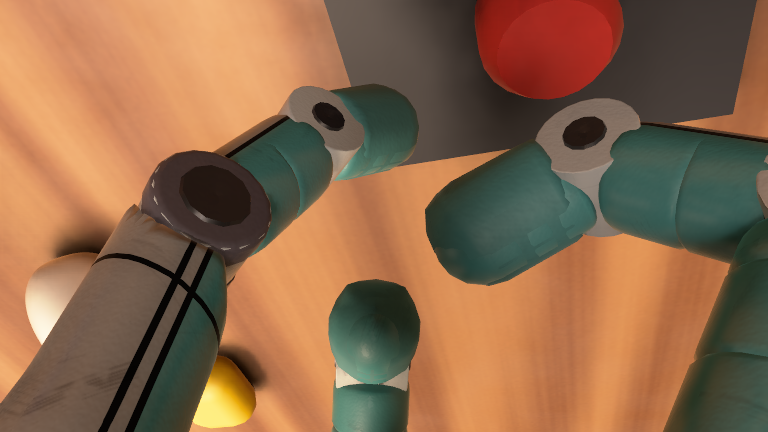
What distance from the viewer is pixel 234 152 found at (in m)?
0.083

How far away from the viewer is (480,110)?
0.156 m

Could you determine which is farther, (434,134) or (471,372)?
(471,372)

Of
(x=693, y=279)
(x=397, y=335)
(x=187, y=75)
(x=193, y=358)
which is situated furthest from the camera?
(x=693, y=279)

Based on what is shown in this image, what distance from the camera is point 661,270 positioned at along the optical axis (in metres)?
0.212

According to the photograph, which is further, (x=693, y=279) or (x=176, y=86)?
(x=693, y=279)

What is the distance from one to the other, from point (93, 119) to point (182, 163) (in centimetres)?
11.2

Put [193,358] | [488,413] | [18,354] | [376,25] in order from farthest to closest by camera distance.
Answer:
1. [488,413]
2. [18,354]
3. [376,25]
4. [193,358]

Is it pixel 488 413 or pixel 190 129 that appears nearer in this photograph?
pixel 190 129

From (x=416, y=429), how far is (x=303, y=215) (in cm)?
15.5

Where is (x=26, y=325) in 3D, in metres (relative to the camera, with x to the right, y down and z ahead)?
(-0.139, 0.043, 0.245)

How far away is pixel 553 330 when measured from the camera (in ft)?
0.785

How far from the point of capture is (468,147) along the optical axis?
16.4 cm

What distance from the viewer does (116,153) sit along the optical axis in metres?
0.179

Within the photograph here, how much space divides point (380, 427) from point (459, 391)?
0.546 ft

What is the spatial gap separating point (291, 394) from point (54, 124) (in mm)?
159

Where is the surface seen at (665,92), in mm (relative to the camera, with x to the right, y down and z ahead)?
(68, -30, 150)

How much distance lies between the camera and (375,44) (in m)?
0.143

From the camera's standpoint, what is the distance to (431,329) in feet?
0.789

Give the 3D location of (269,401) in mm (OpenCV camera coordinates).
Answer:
(-52, 85, 286)

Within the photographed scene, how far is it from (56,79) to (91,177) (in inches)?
1.36

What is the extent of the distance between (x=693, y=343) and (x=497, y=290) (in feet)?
0.283

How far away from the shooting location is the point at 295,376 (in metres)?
0.269
